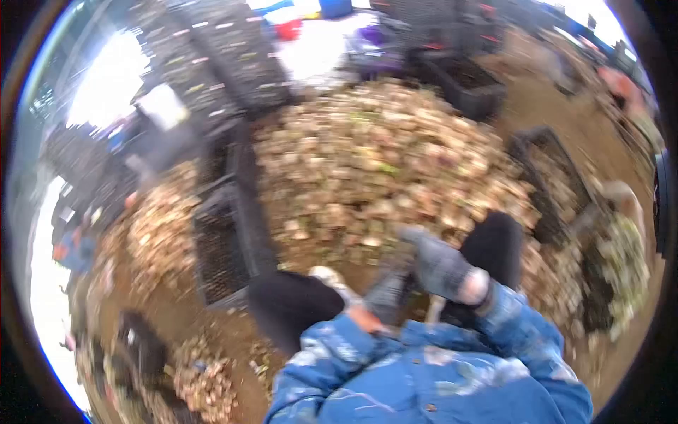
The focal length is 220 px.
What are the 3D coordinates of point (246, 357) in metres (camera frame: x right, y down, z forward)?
(-0.421, 0.678, 0.712)

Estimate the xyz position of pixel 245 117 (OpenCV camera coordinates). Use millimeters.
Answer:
(-542, -494, 1074)

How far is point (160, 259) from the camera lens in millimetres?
997

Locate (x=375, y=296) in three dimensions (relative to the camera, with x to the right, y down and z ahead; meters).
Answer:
(0.048, 0.130, 0.286)

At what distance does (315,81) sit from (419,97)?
2.347 feet

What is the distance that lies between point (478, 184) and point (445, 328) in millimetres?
493

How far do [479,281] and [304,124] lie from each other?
94.8 centimetres

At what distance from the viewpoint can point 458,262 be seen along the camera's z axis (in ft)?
0.88

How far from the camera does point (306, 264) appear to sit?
870 millimetres

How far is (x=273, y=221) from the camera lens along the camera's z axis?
0.93m

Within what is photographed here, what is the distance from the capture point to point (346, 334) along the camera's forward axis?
0.28 meters

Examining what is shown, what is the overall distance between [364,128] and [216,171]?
855mm

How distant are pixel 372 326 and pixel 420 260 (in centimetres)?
11.8

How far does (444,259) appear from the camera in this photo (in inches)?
10.84

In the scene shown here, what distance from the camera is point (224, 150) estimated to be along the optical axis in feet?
3.54

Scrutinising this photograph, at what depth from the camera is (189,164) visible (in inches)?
42.58

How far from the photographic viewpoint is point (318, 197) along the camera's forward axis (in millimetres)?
868
